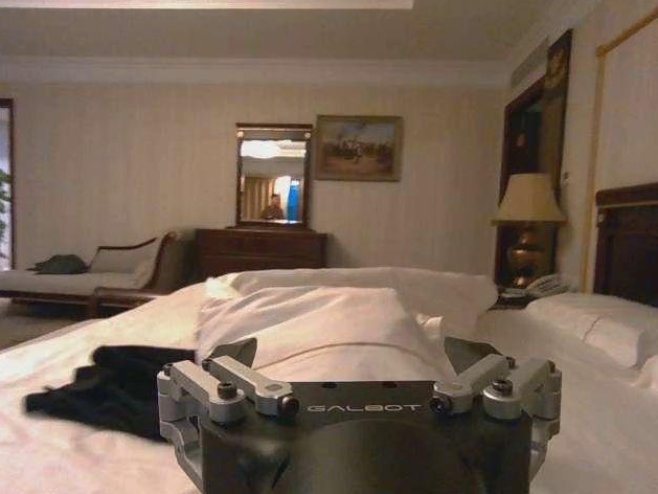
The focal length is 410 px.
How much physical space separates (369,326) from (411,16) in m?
2.989

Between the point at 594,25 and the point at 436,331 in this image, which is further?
the point at 594,25

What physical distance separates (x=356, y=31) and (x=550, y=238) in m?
2.077

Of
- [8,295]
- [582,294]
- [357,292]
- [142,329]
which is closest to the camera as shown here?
[357,292]

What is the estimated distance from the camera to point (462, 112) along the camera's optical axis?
3.698 meters

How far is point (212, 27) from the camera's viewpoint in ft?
10.361

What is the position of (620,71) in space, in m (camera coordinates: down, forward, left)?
(-0.866, 2.025, -1.443)

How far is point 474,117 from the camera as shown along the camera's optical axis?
12.122ft

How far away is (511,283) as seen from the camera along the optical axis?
347.3 centimetres

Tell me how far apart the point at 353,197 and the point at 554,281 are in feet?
6.482

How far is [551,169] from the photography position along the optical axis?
266.3cm

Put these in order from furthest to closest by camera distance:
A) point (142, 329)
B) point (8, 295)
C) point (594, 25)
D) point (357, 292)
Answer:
point (8, 295)
point (594, 25)
point (142, 329)
point (357, 292)

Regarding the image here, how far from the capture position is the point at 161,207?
12.876 feet

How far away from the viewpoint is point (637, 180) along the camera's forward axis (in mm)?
1850

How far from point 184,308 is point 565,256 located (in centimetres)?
218.2

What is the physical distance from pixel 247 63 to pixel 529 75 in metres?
2.412

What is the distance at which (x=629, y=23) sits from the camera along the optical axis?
1990 millimetres

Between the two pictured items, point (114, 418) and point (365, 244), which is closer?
point (114, 418)

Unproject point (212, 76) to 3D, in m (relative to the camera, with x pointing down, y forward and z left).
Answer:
(-1.580, 3.821, 1.078)

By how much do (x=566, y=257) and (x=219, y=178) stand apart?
292.5 centimetres

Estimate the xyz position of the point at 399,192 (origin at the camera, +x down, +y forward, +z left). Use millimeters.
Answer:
(-504, 3781, -642)

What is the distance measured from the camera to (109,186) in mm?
3939

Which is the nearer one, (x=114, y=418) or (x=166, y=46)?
(x=114, y=418)
